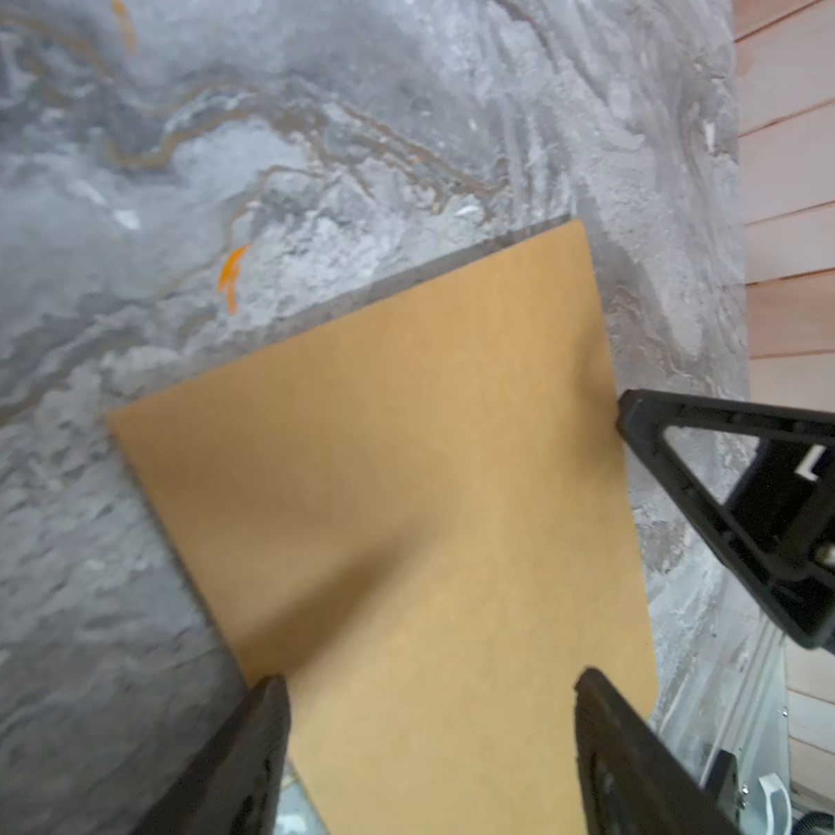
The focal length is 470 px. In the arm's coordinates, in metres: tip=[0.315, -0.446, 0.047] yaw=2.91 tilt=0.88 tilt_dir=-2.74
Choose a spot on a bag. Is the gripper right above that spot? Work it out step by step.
Bag: pixel (424, 470)
Where the gripper would land: (358, 650)
Gap right in the image ≈ 0.019 m
Gap up in the image ≈ 0.040 m
Image right, in the arm's axes = (cos(yaw), sin(yaw)) = (cos(2.91), sin(2.91)) = (-0.973, 0.230)
Image up, in the arm's axes = (-sin(yaw), cos(yaw)) = (-0.230, -0.973)
Move = gap right * image right + gap up * image up = 0.019 * (-0.973, 0.230) + 0.040 * (-0.230, -0.973) = (-0.028, -0.035) m
New position = tip + move = (0.315, -0.446) + (-0.028, -0.035) = (0.287, -0.481) m
Distance to move = sqrt((-0.028)^2 + (-0.035)^2) = 0.045 m
Lined up (within 0.02 m)? 0.045 >= 0.02, so no
